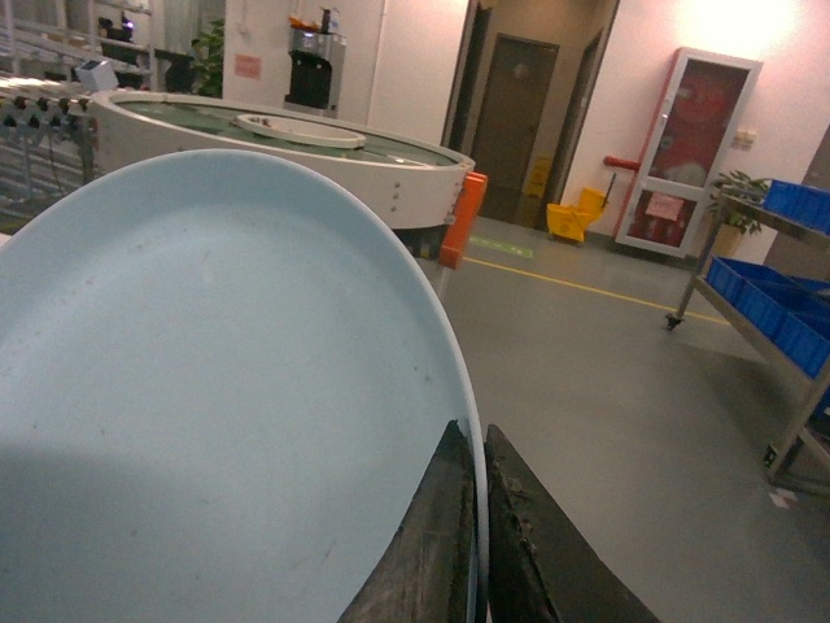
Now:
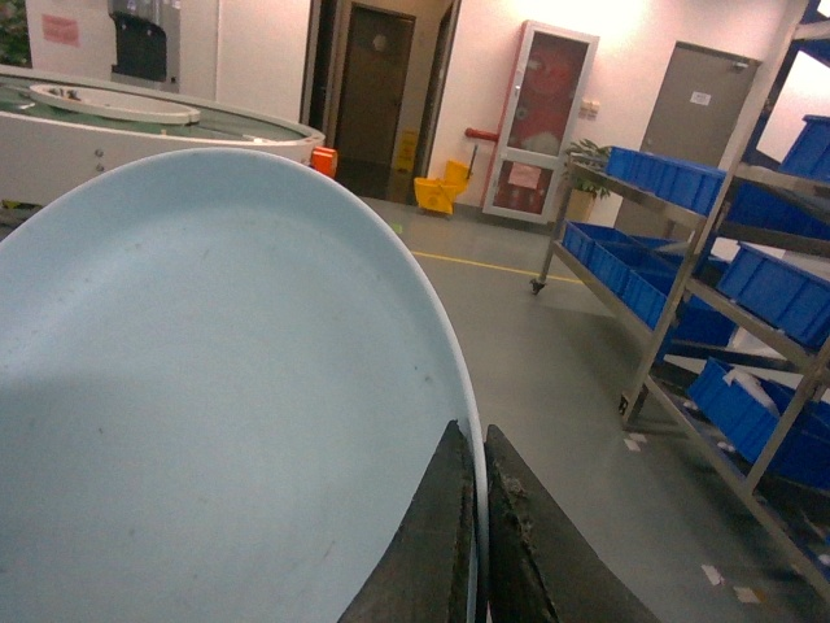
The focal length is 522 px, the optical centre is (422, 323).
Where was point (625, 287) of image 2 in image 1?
[780, 330]
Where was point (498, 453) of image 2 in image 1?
on the gripper
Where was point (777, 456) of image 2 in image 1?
out of view
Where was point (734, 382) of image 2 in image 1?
out of view
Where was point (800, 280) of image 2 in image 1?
out of view
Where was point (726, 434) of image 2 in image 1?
out of view
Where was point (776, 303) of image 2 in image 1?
out of view
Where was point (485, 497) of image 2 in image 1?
on the gripper
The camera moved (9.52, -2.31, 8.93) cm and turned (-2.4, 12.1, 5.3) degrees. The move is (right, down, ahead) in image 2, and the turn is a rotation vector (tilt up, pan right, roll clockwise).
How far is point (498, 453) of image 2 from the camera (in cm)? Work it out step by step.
Match in image 1: it moves with the camera, so can't triangulate
Estimated depth ≈ 8.5 cm
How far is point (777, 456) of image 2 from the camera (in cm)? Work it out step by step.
Match in image 1: out of view, so can't triangulate
Estimated depth ≈ 142.7 cm
